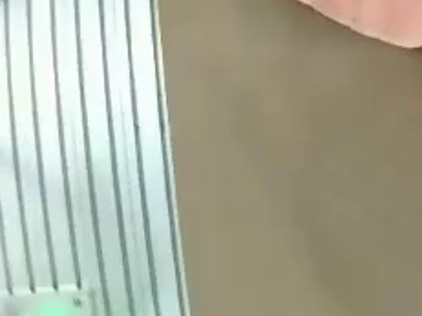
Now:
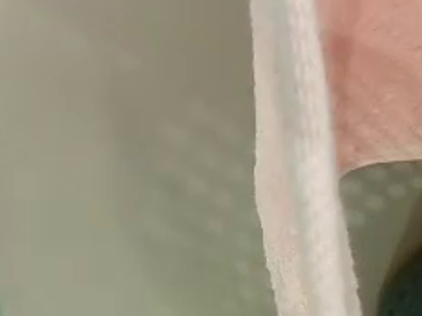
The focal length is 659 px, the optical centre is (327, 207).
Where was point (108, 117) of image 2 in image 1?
[297, 132]
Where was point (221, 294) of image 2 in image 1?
[379, 288]
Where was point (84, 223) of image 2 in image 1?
[269, 220]
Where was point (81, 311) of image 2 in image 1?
[257, 298]
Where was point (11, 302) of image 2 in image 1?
[195, 287]
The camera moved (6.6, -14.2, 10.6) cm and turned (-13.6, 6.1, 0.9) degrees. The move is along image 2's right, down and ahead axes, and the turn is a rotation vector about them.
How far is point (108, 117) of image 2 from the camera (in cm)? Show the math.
In image 1: (297, 132)
Lens distortion: too large to triangulate
Depth by eye ≈ 45.7 cm
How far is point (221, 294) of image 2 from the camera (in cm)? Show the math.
In image 1: (379, 288)
Lens distortion: small
Without the rotation = (379, 288) rotated by (13.6, -6.1, -0.9) degrees = (308, 130)
Parallax in y = 130 - 294 = -164 px
Pixels from centre = 130 - 207 = -77 px
Depth = (focal length * move down - pixels from centre * move ahead) / parallax = (659 * (-14.2) - (-77) * 10.6) / (-164) = (-9357.8 - (-816.2)) / (-164) = -8541.6 / (-164) = 52.1 cm
